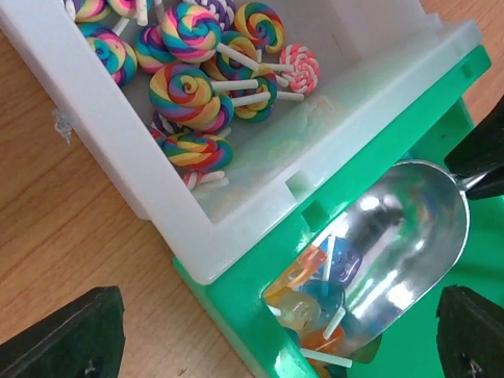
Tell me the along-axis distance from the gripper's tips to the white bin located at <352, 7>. About 15.7 centimetres
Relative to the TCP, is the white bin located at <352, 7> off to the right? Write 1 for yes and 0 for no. 1
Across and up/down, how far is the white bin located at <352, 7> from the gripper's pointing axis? 3.7 centimetres to the right, then 5.7 centimetres up
